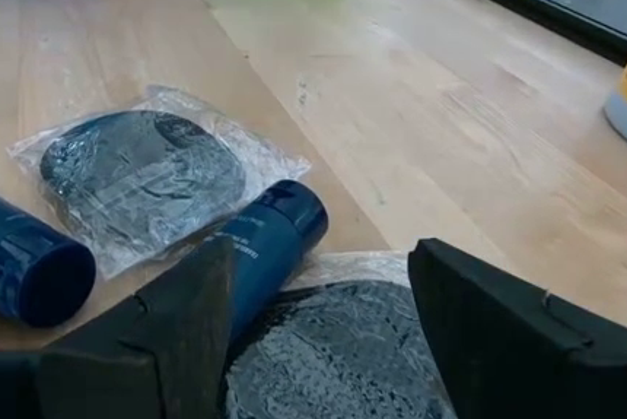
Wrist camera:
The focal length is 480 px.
### Moving the gripper 5.1 cm ahead, are its fingertips carried past the dark blue squeeze tube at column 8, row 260?
yes

### What direction should the gripper shift laterally to get farther from the dark blue squeeze tube?
right

